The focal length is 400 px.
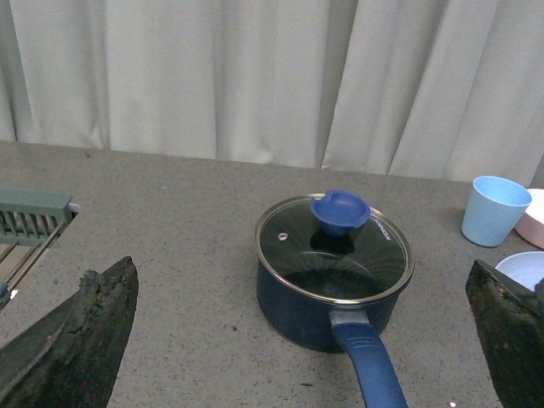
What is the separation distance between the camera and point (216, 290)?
1.547 feet

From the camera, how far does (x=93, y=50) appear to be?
0.661 meters

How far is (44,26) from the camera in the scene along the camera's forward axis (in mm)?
620

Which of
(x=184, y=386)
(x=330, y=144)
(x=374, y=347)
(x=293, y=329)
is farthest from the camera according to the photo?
(x=330, y=144)

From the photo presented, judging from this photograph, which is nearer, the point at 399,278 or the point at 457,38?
the point at 399,278

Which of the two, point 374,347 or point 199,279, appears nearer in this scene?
point 374,347

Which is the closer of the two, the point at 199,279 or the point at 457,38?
the point at 199,279

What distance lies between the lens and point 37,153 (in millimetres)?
726

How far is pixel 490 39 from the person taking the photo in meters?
0.610

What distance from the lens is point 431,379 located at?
39.4 centimetres

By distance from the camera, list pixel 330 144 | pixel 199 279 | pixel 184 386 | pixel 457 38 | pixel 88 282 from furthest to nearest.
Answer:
1. pixel 330 144
2. pixel 457 38
3. pixel 199 279
4. pixel 184 386
5. pixel 88 282

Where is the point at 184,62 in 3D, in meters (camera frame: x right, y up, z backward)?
(-0.144, 0.233, -0.643)

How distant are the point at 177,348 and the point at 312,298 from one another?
0.495 ft

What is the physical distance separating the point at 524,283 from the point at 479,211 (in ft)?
0.353

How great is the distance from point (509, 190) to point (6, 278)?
73.2cm

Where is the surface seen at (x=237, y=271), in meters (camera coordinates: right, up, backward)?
(-0.043, -0.085, -0.500)

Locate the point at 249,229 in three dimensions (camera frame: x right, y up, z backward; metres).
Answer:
(-0.033, -0.037, -0.576)

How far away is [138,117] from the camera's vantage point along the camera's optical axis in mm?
711

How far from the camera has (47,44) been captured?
2.089 ft

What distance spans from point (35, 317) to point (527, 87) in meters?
0.762

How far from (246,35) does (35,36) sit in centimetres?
34.5

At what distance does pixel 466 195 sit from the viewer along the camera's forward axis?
0.701 meters

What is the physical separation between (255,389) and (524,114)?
0.606 metres
